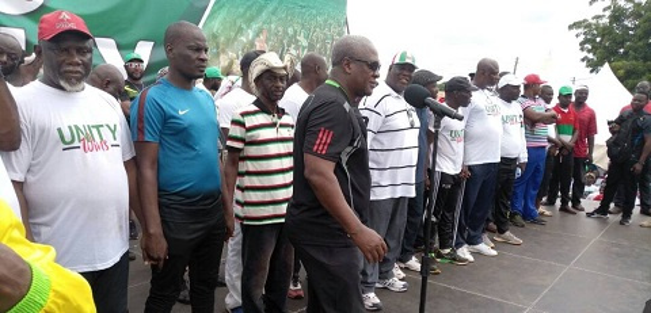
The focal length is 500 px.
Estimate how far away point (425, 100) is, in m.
3.17
